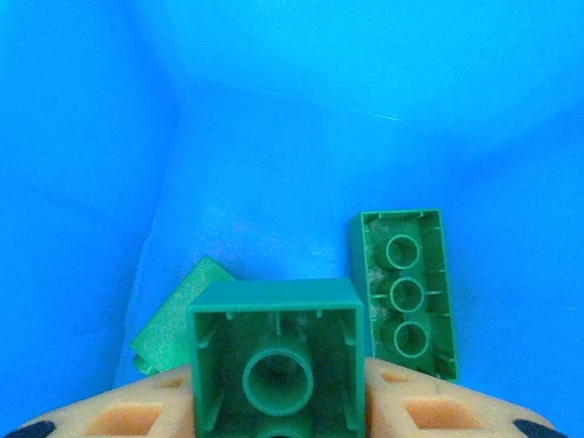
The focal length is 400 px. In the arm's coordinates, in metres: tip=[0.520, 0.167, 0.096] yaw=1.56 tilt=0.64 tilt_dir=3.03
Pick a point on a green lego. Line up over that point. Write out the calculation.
Green lego: at (276, 347)
Going straight down, the gripper lands at: (284, 379)
Gap right in the image ≈ -0.003 m
Gap up in the image ≈ 0.009 m
Image right, in the arm's axes = (cos(yaw), sin(yaw)) = (cos(1.56), sin(1.56)) = (0.011, 1.000)
Image up, in the arm's axes = (-sin(yaw), cos(yaw)) = (-1.000, 0.011)
Move = gap right × image right + gap up × image up = -0.003 × (0.011, 1.000) + 0.009 × (-1.000, 0.011) = (-0.009, -0.003) m
New position = tip + move = (0.520, 0.167) + (-0.009, -0.003) = (0.511, 0.164) m
Length of the move = √((-0.009)² + (-0.003)²) = 0.009 m
Lined up before moving (within 0.02 m)? 0.009 < 0.02, so yes
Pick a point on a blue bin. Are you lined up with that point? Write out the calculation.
Blue bin: at (146, 128)
Going straight down, the gripper lands at: (284, 379)
Gap right in the image ≈ -0.044 m
Gap up in the image ≈ 0.079 m
Image right, in the arm's axes = (cos(yaw), sin(yaw)) = (cos(1.56), sin(1.56)) = (0.011, 1.000)
Image up, in the arm's axes = (-sin(yaw), cos(yaw)) = (-1.000, 0.011)
Move = gap right × image right + gap up × image up = -0.044 × (0.011, 1.000) + 0.079 × (-1.000, 0.011) = (-0.079, -0.043) m
New position = tip + move = (0.520, 0.167) + (-0.079, -0.043) = (0.441, 0.124) m
Length of the move = √((-0.079)² + (-0.043)²) = 0.090 m
Lined up (within 0.02 m)? 0.090 ≥ 0.02, so no
